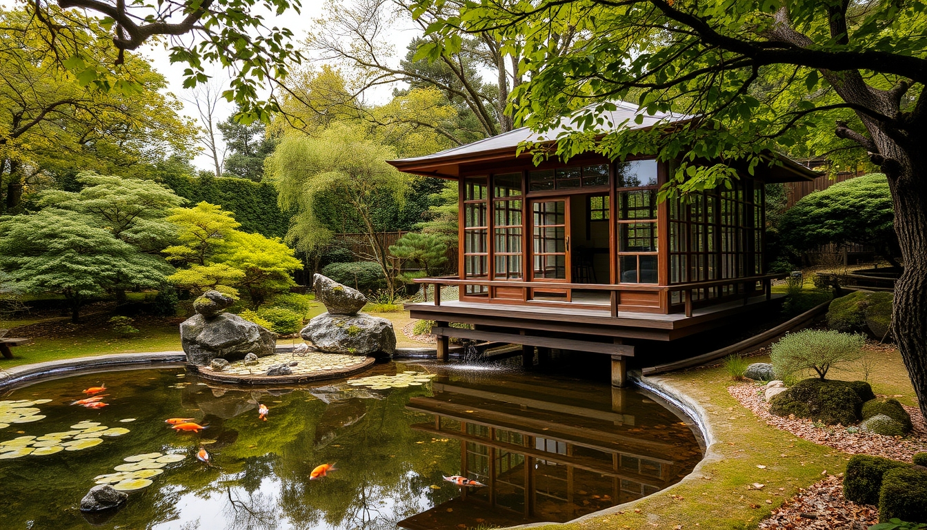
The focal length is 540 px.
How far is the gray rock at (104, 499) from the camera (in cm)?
385.5
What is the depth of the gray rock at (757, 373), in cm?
637.5
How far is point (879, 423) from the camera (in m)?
4.32
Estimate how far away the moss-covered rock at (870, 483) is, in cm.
309.6
